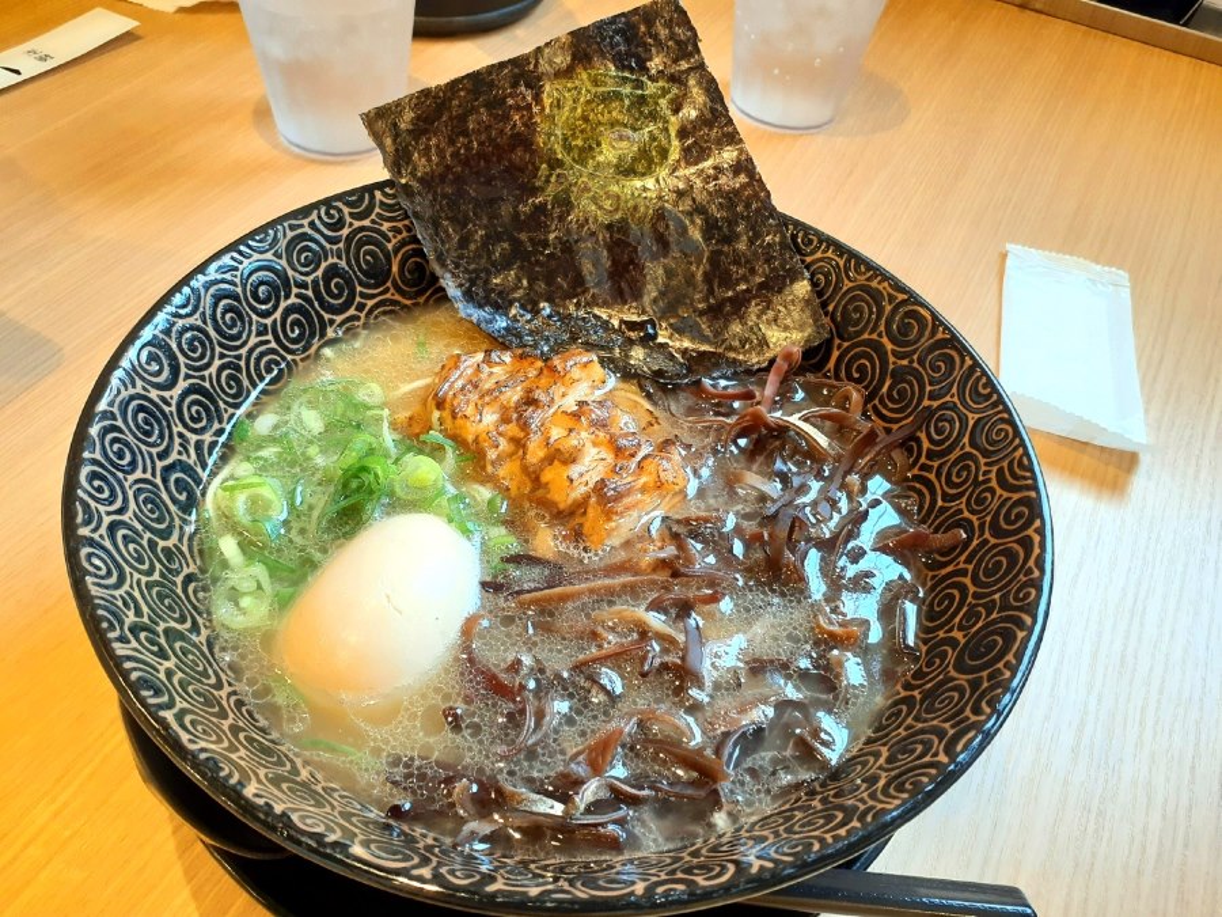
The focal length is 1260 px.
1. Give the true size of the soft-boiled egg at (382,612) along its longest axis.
approximately 5 cm
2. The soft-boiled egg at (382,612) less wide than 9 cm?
yes
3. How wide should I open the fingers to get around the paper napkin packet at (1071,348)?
approximately 5 cm
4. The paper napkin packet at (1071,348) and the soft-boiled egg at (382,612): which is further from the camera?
the paper napkin packet
